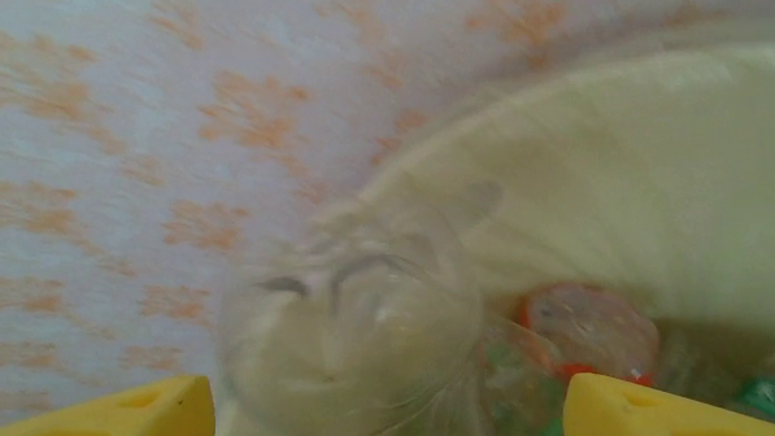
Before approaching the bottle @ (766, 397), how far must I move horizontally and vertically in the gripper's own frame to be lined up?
It's 17.0cm right and 10.4cm down.
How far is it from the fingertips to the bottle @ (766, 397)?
It's 22.2cm.
